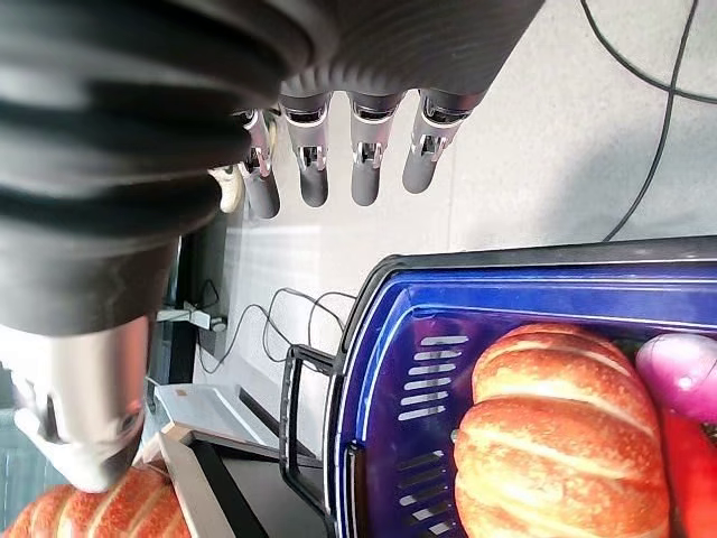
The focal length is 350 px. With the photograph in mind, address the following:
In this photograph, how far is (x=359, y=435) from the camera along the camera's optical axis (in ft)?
0.947

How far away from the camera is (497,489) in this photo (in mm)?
222

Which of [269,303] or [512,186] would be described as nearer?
[512,186]

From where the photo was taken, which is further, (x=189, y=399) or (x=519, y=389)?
(x=189, y=399)

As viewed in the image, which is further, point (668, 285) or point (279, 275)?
point (279, 275)

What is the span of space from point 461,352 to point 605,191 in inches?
12.65

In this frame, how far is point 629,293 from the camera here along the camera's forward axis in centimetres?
18.5

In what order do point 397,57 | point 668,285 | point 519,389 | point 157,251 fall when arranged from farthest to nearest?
1. point 519,389
2. point 668,285
3. point 397,57
4. point 157,251

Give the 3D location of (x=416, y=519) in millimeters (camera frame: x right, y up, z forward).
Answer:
(68, -212, 321)

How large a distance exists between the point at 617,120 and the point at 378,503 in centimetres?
52.9

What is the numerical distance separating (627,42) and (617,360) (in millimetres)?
446

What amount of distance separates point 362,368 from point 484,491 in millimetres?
113

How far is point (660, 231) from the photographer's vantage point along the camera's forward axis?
40.2 cm

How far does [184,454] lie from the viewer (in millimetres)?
424

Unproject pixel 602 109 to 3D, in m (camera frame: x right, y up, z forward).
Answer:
(0.341, 0.230, 0.464)

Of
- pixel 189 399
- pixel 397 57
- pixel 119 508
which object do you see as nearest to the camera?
pixel 397 57

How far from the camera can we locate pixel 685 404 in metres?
0.240

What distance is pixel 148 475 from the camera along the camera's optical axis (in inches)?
14.60

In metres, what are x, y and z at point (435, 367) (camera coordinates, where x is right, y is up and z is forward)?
(0.082, -0.072, 0.309)

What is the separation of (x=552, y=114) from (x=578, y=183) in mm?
114

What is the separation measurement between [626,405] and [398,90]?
247mm

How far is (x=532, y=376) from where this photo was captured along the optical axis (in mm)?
247

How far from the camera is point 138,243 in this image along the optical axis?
0.046 meters
